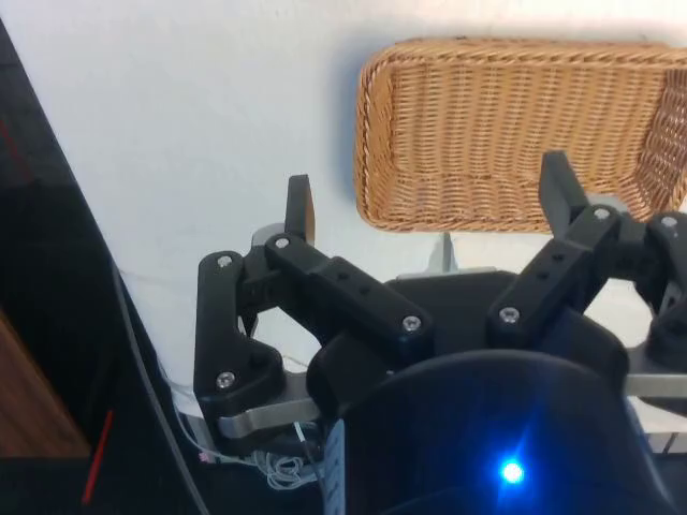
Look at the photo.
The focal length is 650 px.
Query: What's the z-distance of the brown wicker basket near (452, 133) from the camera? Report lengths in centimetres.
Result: 60.5 cm
